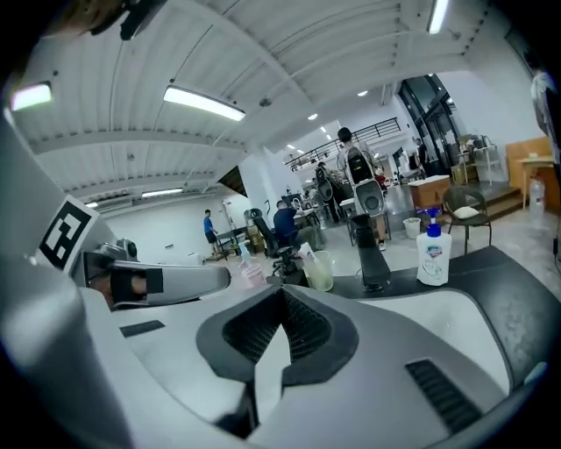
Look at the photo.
- Estimate the camera's range to the spot at pixel 176,175.
- 3.00 metres
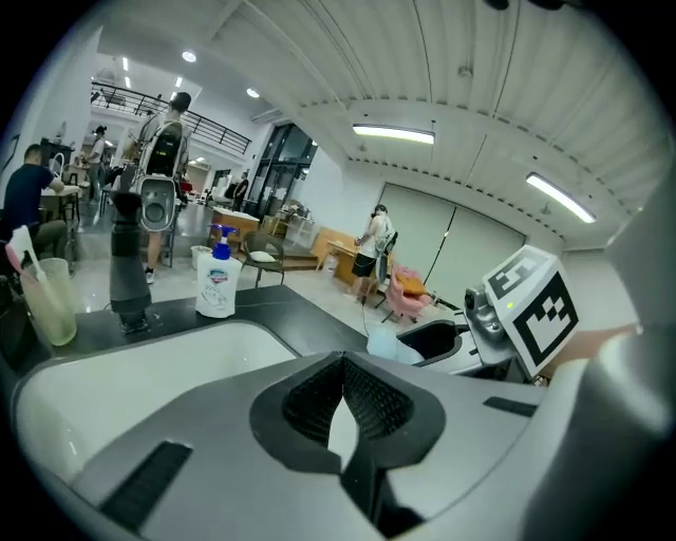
- Estimate the camera's range to the spot at pixel 349,130.
- 2.33 metres
